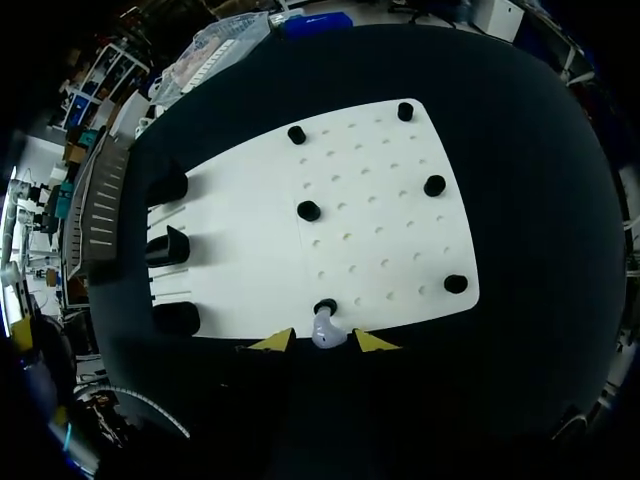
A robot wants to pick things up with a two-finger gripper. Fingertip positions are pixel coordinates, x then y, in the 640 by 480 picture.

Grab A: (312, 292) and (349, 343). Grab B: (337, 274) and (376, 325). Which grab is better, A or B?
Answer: A

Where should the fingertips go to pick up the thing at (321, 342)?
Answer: [[307, 333], [356, 301]]

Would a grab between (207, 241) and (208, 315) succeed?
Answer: No

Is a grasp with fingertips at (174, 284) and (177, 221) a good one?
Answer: Yes

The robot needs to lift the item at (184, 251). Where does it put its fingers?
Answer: [[174, 225], [178, 278]]

